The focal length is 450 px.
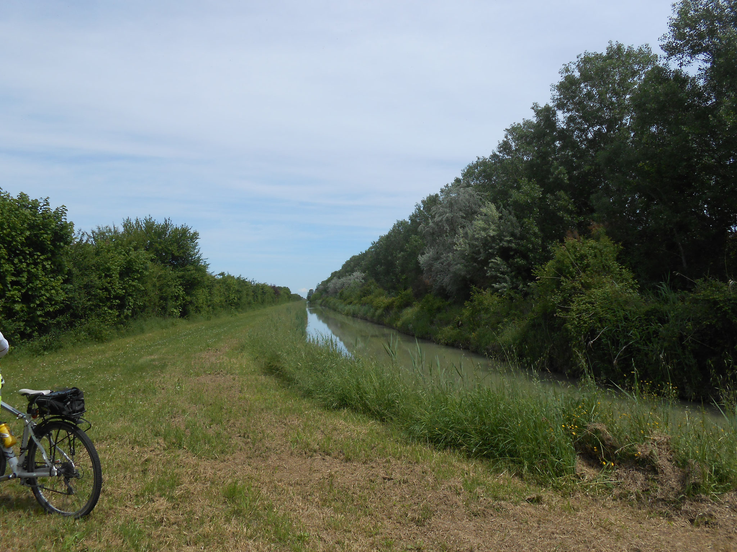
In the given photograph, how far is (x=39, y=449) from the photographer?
388cm

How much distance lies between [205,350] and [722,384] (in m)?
14.1

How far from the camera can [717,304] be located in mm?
10336

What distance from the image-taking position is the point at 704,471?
4.44 meters

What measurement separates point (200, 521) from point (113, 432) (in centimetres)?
276

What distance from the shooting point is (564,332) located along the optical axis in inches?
569

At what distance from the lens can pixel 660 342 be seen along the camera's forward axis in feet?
36.1

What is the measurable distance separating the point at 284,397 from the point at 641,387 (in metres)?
7.39

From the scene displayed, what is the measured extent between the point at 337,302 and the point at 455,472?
240ft

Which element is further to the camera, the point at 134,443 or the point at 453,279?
the point at 453,279

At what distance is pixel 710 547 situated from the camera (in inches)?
144

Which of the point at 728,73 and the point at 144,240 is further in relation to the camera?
the point at 144,240

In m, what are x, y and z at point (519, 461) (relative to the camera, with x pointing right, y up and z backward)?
(1.80, -2.21, -5.40)

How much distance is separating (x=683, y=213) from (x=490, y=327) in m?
8.49

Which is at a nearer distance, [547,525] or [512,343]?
[547,525]

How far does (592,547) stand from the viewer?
3.65m

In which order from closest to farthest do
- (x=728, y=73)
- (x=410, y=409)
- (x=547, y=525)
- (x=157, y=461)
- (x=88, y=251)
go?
(x=547, y=525), (x=157, y=461), (x=410, y=409), (x=728, y=73), (x=88, y=251)

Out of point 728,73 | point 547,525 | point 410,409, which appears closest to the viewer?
point 547,525

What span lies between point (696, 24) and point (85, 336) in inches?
896

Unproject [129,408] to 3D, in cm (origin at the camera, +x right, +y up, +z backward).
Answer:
(-386, -214, -733)

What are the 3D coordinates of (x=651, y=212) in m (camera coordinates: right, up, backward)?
(9.73, 2.17, -15.66)

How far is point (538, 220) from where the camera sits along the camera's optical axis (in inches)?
893

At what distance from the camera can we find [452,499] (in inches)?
177
